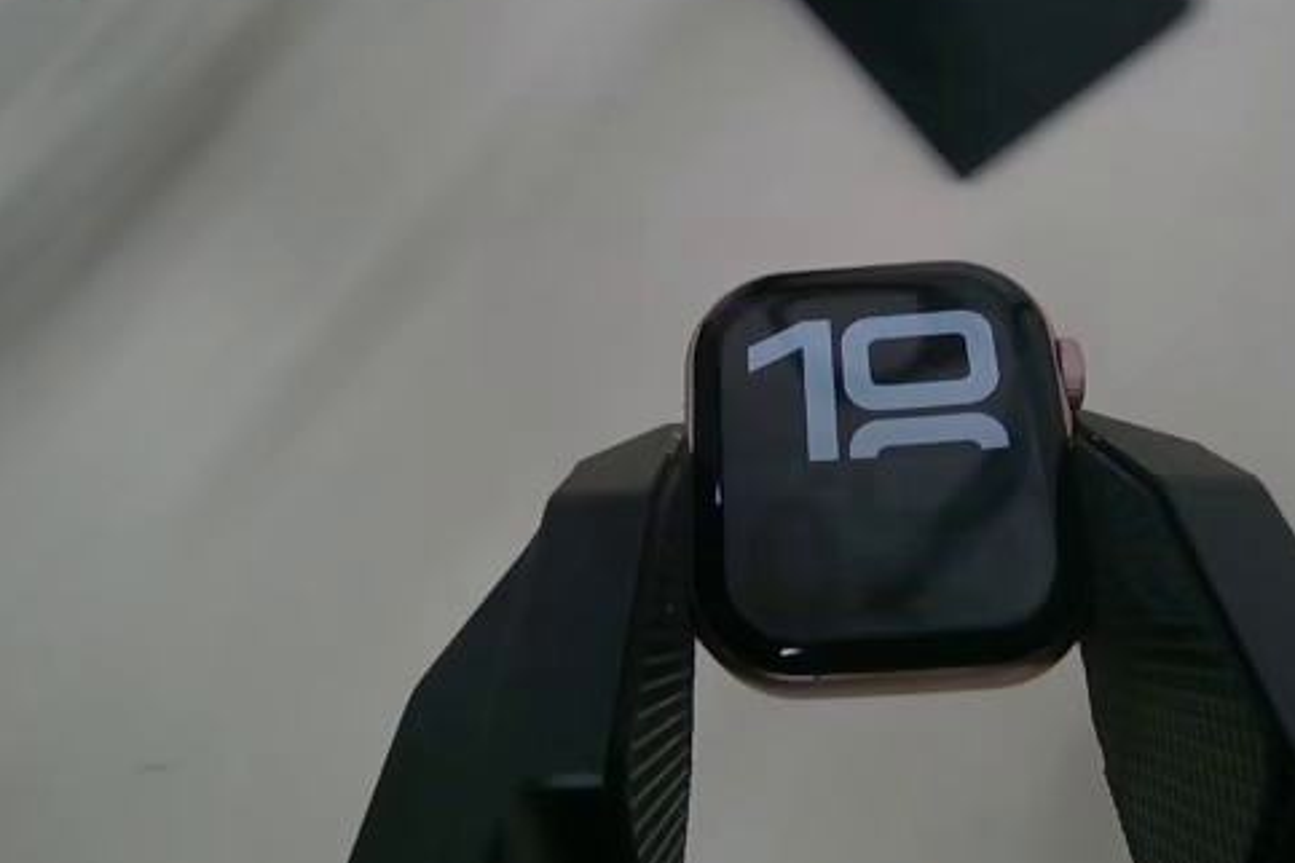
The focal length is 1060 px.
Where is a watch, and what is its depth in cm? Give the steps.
Location: (883, 414)
Endpoints: (693, 478), (1066, 473)
Apparent size = √((1066 − 693)² + (478 − 473)²) = 373 px
Actual size ≈ 3.2 cm
Depth = focal length × actual size ÷ apparent size = 1060 × 3.2 ÷ 373 = 9.1 cm
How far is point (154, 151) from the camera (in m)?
0.310
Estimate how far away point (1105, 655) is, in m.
0.089
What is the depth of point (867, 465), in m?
0.089
